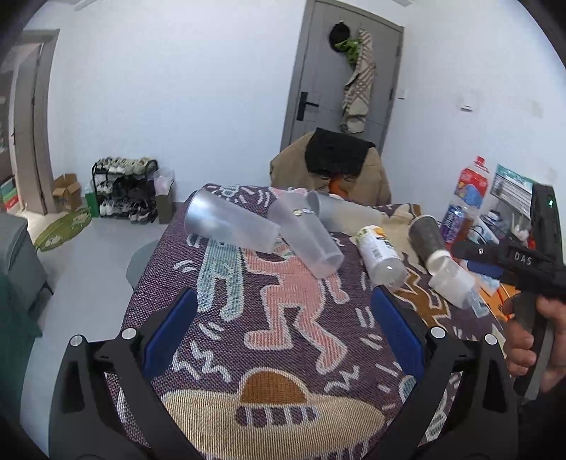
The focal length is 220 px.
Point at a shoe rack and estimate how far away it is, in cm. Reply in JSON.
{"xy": [124, 188], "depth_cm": 145.6}
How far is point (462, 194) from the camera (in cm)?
52.0
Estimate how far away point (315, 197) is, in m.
0.43
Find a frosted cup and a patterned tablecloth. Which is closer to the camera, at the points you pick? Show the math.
Frosted cup: pixel (230, 225), depth ~ 34.6 cm
Patterned tablecloth: pixel (283, 318), depth ~ 26.5 cm
Compare the depths: 26.5 < 34.6
Answer: patterned tablecloth
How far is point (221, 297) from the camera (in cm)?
27.5
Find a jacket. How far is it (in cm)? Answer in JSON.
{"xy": [333, 166], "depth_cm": 98.4}
